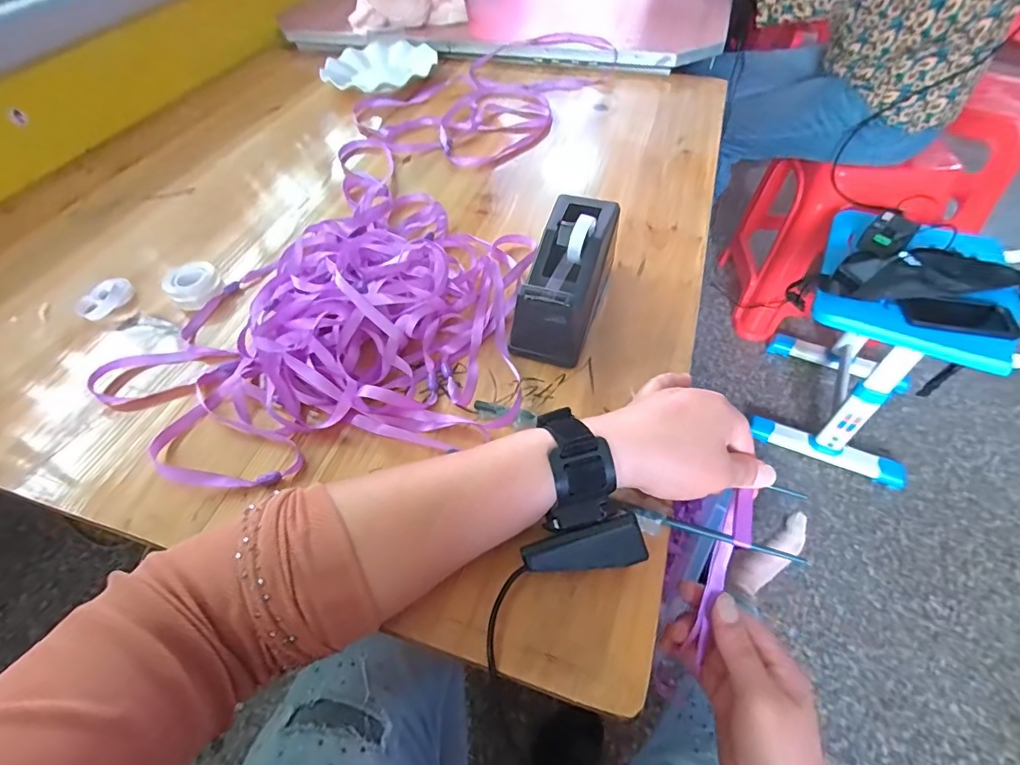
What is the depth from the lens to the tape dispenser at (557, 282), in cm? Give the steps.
Edge pixels: (592, 198), (537, 361)
True size across the view ≈ 15.0 cm
Size in the image = √((592 − 537)² + (361 − 198)²) = 172 px
Focal length ≈ 490 px
Depth = focal length × true size ÷ size in the image = 490 × 15.0 ÷ 172 = 42.7 cm
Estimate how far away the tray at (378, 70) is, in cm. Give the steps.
Edge pixels: (319, 73), (438, 58)
True size across the view ≈ 20.1 cm
Size in the image = √((438 − 319)² + (73 − 58)²) = 120 px
Depth = focal length × true size ÷ size in the image = 490 × 20.1 ÷ 120 = 82.1 cm
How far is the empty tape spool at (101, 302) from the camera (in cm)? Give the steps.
Edge pixels: (79, 315), (130, 282)
True size across the view ≈ 6.0 cm
Size in the image = √((130 − 79)² + (315 − 282)²) = 61 px
Depth = focal length × true size ÷ size in the image = 490 × 6.0 ÷ 61 = 48.2 cm
